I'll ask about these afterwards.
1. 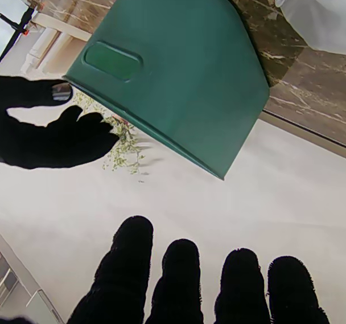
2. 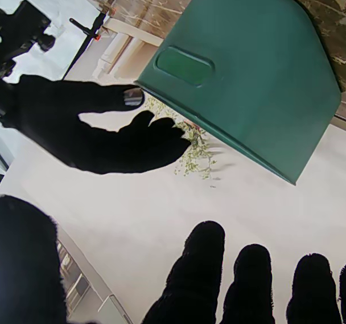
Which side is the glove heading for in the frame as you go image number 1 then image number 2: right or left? right
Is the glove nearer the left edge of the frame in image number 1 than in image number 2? yes
